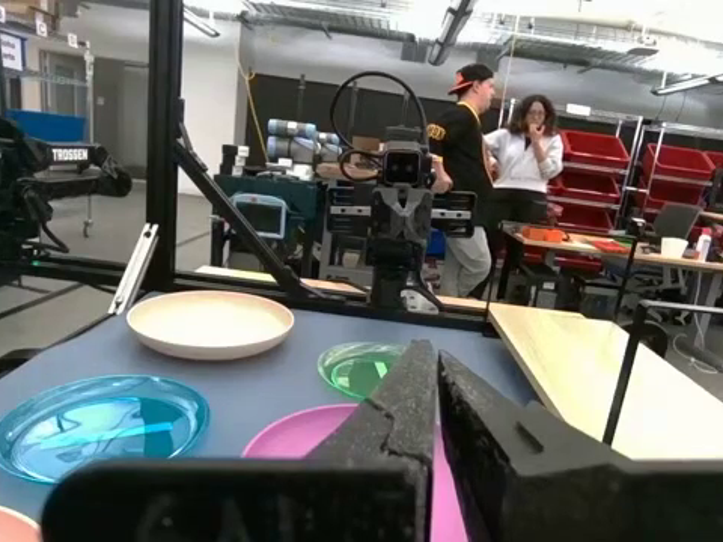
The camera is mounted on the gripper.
### Can you tell how far point [77, 334] is from the camera, in metres?
0.594

### Need depth of point [466, 200] from the camera. (in metres)
0.617

### Which is further off, point [30, 241] or point [636, 289]?
point [636, 289]

### Which is closer to the camera if you compare point [589, 187] and point [308, 440]?
point [308, 440]

### Is distance camera to point [107, 24] smaller than 8 m? (Y/N)
Y.

